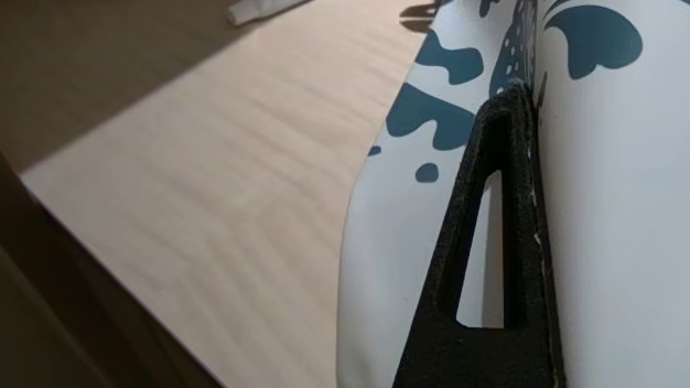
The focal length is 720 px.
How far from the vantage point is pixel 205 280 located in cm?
27.9

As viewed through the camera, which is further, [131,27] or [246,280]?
[131,27]

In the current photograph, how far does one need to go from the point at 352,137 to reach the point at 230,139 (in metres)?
0.050

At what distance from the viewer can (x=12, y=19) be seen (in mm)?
363

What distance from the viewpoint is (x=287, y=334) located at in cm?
26.5

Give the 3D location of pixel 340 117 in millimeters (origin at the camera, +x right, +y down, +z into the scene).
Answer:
(-2, -34, 317)

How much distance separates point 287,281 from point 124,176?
8.3 centimetres

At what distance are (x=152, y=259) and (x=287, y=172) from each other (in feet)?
0.197

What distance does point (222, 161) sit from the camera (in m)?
0.308

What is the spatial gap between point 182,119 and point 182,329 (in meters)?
0.097

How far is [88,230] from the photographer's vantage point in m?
0.294

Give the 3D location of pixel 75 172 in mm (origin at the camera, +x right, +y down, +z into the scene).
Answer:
(-106, -10, 310)

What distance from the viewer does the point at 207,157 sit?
12.20 inches

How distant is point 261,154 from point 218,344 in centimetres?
8.2

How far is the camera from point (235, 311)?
27.1 centimetres

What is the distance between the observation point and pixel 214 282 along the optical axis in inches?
10.95

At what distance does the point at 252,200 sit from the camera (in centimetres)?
29.7

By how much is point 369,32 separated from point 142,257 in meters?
0.146

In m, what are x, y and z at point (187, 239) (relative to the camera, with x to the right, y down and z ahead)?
(-0.058, 0.016, 0.289)
